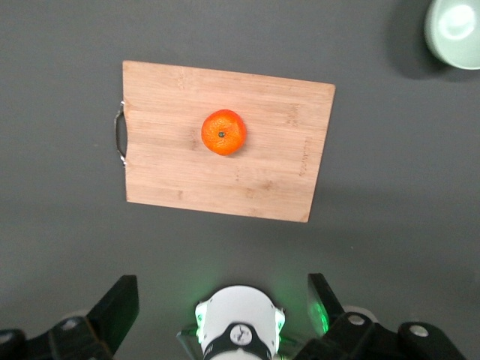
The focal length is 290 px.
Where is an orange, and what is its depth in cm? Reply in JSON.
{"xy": [223, 130], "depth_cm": 42.0}
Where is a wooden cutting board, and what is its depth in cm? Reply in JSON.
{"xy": [265, 180], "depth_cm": 49.8}
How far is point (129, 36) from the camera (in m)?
0.442
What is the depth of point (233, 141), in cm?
42.7
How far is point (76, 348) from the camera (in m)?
0.088
